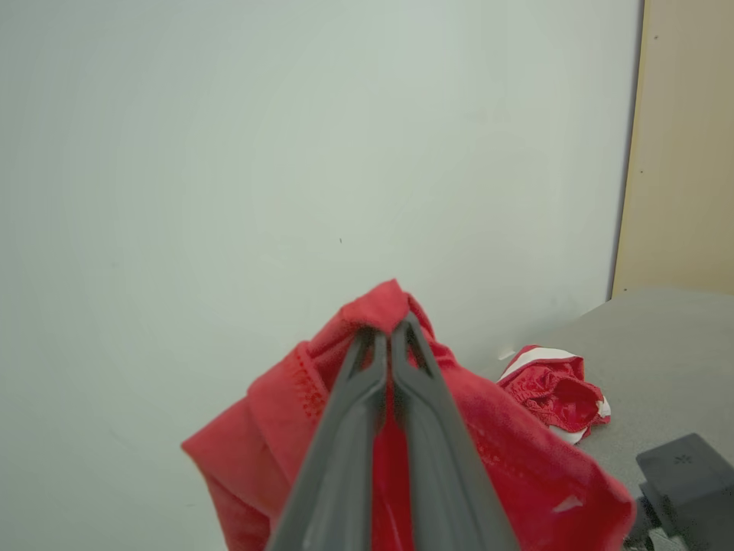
- lens-to-surface at 206,385 distance: 58.4 cm
- distance the surface at 640,376 to the surface at 206,385: 72.8 cm
- the surface at 705,34 observed depth: 102.1 cm
